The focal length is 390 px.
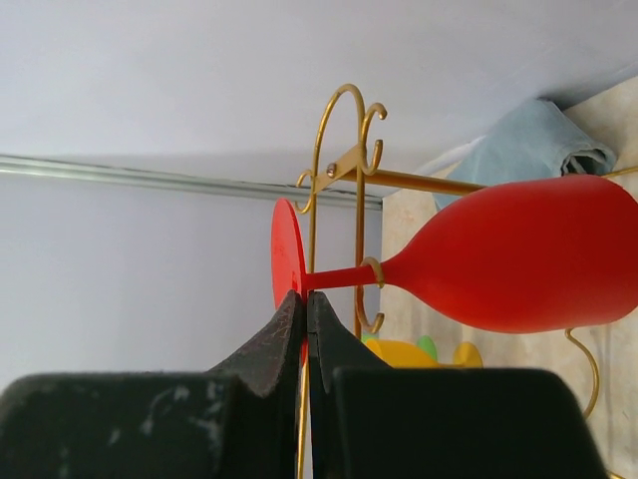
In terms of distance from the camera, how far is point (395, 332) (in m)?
0.852

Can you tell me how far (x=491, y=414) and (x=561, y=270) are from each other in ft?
0.401

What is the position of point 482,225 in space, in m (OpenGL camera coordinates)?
(0.059, 0.006, -0.141)

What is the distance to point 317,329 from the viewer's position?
3.96 inches

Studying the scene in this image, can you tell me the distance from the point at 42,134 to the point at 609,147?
0.837 meters

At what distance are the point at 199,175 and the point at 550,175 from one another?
27.66 inches

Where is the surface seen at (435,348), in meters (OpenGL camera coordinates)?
(0.208, -0.190, -0.699)

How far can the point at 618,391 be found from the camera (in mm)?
385

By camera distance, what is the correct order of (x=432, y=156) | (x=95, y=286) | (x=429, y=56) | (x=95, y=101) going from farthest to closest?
(x=95, y=286) → (x=432, y=156) → (x=95, y=101) → (x=429, y=56)

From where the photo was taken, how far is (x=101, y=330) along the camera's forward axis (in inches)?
32.76

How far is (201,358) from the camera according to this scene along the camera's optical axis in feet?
2.902

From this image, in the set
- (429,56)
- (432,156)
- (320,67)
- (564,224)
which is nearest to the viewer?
(564,224)

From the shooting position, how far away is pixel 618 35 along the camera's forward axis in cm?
36.3

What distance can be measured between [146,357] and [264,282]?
307mm

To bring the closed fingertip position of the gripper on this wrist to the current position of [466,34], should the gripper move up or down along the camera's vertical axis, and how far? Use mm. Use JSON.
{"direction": "up", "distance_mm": 225}

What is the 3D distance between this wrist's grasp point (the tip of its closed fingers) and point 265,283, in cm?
80.2

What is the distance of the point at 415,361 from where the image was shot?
0.552 metres

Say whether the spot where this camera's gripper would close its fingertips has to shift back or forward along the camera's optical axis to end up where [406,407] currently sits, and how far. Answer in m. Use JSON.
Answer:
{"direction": "back", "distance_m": 0.117}

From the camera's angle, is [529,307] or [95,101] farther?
[95,101]

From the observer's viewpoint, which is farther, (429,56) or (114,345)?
(114,345)

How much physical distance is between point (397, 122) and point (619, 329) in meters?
0.381

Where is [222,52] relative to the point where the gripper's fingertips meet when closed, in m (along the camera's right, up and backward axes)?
(-0.102, 0.228, -0.276)

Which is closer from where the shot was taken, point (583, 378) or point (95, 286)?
point (583, 378)

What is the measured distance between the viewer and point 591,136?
432mm

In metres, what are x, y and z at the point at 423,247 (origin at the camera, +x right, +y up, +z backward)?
(0.040, -0.002, -0.149)

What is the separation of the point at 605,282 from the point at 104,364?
36.40 inches

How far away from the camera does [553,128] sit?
41.8 cm
